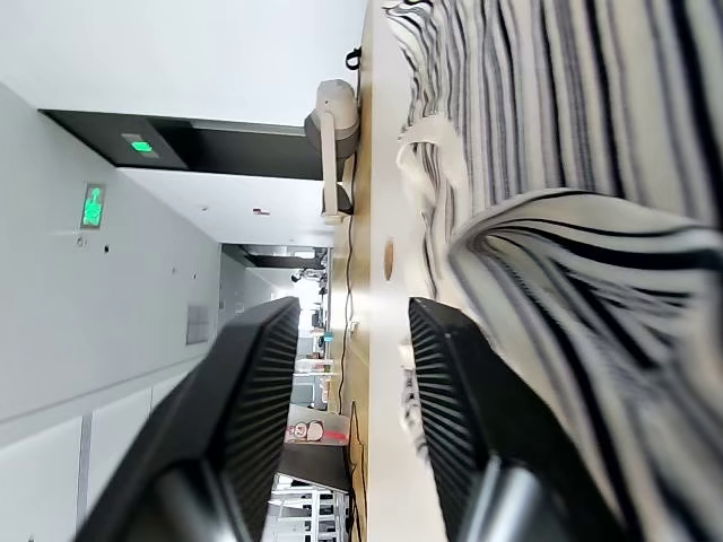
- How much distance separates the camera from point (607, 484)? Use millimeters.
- The depth is 77 millimeters.
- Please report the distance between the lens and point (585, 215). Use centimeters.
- Somewhere near 8.5 centimeters.
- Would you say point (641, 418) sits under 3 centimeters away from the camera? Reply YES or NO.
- NO
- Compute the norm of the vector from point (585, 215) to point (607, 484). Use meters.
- Looks like 0.063 meters.
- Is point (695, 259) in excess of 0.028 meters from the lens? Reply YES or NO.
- YES
